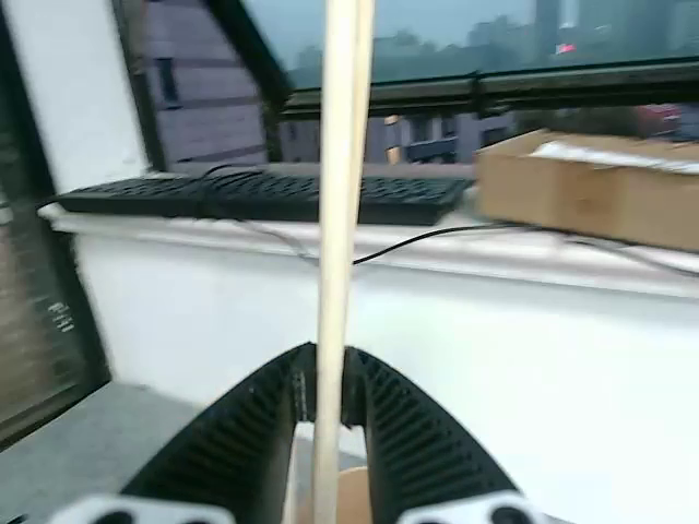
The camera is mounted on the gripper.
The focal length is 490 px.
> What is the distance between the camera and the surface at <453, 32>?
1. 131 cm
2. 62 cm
2.
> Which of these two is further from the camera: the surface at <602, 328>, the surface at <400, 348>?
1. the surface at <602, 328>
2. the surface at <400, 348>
2.
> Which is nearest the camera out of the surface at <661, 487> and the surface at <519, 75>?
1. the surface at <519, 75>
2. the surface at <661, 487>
2.
